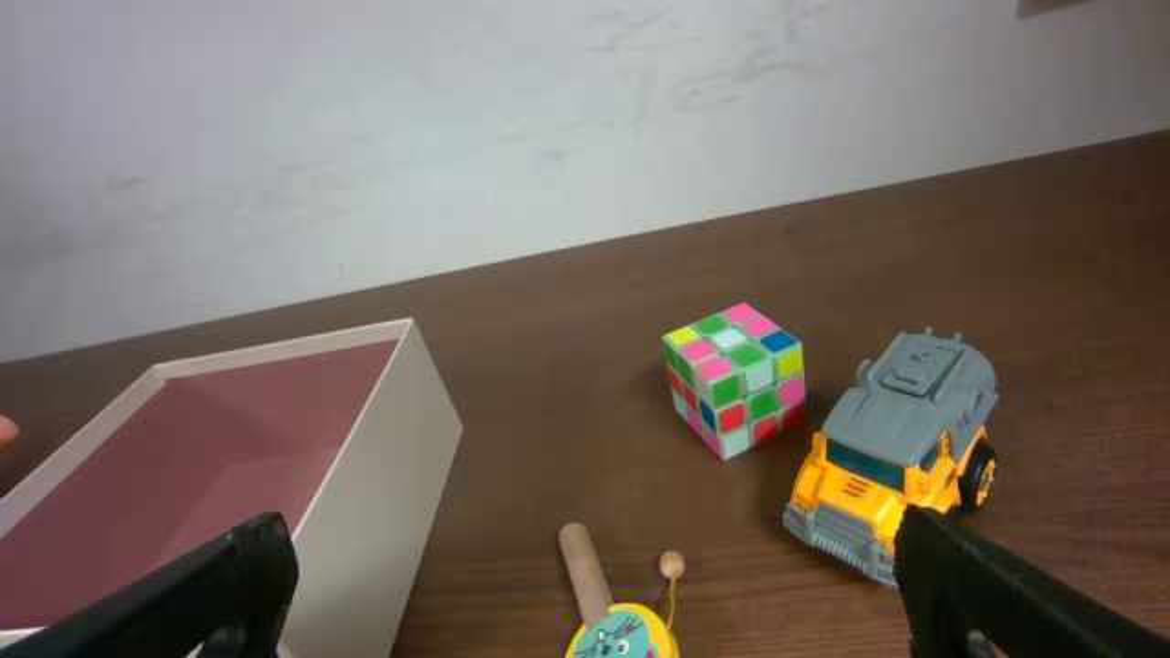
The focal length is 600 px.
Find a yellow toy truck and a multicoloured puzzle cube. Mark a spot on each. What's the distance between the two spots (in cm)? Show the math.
Yellow toy truck: at (900, 456), depth ≈ 22.4 cm
Multicoloured puzzle cube: at (733, 355), depth ≈ 31.3 cm
Difference across the image ≈ 5.3 cm
Depth difference = 31.3 − 22.4 = 8.9 cm
Total distance = √(difference across the image² + depth difference²) = √(5.3² + 8.9²) = 10.4 cm
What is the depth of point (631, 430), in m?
0.37
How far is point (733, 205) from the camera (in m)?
0.60
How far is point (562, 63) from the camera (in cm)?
53.6
